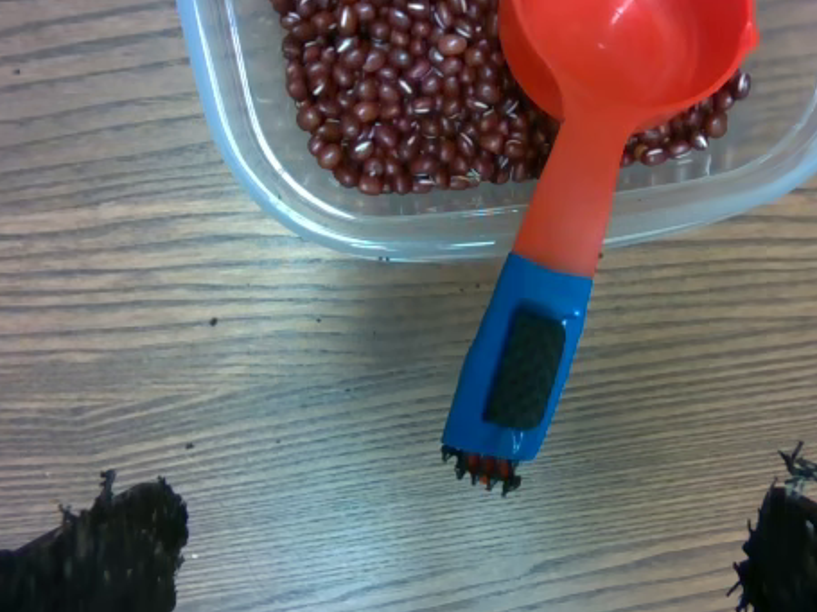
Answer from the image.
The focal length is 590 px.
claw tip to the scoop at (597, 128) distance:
9 centimetres.
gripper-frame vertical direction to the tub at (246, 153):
Up.
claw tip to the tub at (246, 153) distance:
9 centimetres.
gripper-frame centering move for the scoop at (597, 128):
Right by 3 centimetres; up by 5 centimetres.
